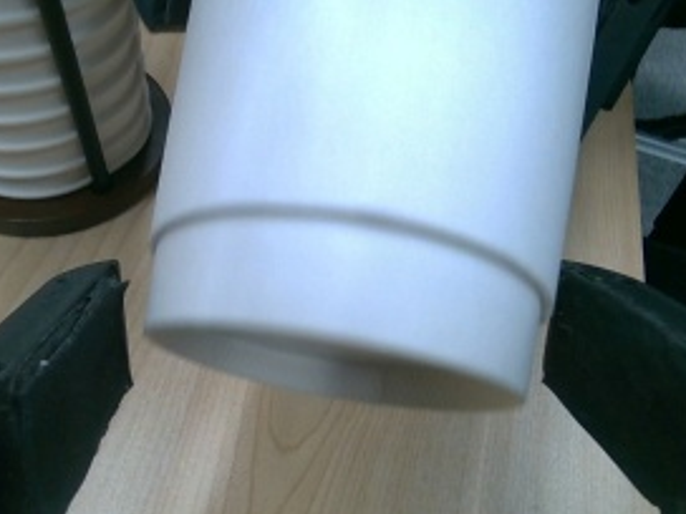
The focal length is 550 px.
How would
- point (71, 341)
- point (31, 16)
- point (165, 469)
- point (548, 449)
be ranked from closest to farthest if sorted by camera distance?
point (71, 341)
point (31, 16)
point (165, 469)
point (548, 449)

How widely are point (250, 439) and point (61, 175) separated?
0.12m

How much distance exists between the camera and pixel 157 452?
0.17m

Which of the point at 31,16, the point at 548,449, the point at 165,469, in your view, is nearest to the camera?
the point at 31,16

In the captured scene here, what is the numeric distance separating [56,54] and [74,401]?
0.12 metres

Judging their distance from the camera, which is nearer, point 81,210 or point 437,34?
point 437,34

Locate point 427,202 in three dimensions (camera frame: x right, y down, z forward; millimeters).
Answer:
(11, -7, 76)

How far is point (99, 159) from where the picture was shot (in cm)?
19.5

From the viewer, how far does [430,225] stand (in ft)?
0.25

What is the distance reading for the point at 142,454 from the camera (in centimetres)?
17.0

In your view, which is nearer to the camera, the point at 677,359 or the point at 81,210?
the point at 677,359

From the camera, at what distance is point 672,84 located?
1394 millimetres

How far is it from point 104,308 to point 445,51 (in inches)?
2.50

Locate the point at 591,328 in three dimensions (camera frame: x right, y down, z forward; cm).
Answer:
(3.7, 1.1, 8.6)

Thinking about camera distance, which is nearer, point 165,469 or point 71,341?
point 71,341

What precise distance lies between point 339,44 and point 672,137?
140.5 centimetres

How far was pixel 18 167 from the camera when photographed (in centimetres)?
18.6

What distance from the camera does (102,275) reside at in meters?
0.09

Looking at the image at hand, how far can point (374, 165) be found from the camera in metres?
0.07

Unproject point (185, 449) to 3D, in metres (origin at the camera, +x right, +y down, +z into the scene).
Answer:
(-0.052, 0.063, 0.174)

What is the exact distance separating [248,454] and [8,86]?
14.0cm

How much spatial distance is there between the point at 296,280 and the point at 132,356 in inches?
5.33

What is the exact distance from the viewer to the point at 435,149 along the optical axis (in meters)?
0.08
